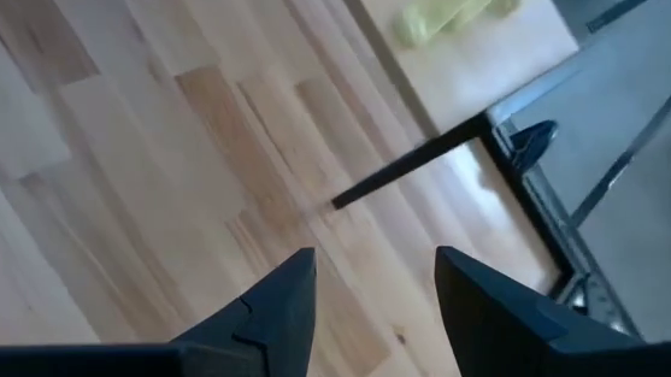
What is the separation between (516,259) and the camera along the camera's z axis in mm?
427

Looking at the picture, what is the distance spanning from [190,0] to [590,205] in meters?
2.066

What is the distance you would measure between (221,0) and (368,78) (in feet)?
0.506

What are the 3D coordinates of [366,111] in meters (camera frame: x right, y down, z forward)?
(0.032, -0.076, 0.388)

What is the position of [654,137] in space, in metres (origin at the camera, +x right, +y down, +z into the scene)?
(1.970, -0.313, 2.338)

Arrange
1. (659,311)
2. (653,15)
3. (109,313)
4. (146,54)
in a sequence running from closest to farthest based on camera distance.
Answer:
(109,313) → (146,54) → (659,311) → (653,15)

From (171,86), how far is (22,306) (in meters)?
0.178

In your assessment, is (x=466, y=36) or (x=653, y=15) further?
(x=653, y=15)

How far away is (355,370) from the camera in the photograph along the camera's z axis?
31.0 centimetres

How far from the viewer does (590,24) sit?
7.639ft

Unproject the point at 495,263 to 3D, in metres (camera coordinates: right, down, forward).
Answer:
(0.172, 0.080, 0.412)

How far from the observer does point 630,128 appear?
7.314ft

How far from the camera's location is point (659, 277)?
1.952 meters

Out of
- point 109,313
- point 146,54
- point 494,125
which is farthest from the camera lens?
point 146,54

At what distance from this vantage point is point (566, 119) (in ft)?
6.434

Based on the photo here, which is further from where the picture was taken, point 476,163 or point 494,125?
point 476,163

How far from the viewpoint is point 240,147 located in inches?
12.54

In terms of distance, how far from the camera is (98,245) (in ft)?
0.840

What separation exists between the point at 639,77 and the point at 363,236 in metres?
2.947

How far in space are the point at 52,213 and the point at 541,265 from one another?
1.537 feet

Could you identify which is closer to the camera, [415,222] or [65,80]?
[65,80]

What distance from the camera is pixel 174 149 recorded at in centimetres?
29.5

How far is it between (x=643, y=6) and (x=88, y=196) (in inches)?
146.15
